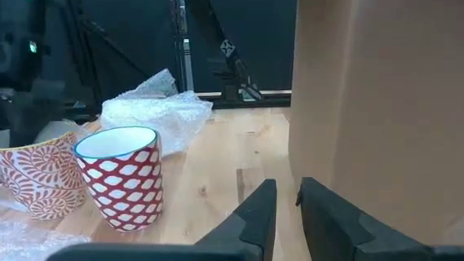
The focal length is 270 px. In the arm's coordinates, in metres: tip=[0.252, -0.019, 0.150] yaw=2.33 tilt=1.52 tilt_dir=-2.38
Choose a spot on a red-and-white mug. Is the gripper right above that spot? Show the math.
Red-and-white mug: pixel (122, 178)
Where the gripper would land: below the image
Offset right in the image ≈ -0.158 m
Offset up in the image ≈ 0.144 m
Image right, in the arm's axes = (cos(yaw), sin(yaw)) = (cos(2.33), sin(2.33)) = (-0.688, 0.725)
Image up, in the arm's axes = (-sin(yaw), cos(yaw)) = (-0.725, -0.688)
Move = offset right × image right + offset up × image up = -0.158 × (-0.688, 0.725) + 0.144 × (-0.725, -0.688) = (0.004, -0.214) m
New position = tip + move = (0.252, -0.019) + (0.004, -0.214) = (0.256, -0.233) m
Distance to move = √(0.004² + (-0.214)²) = 0.214 m
Lined up (within 0.02 m)? 0.214 ≥ 0.02, so no
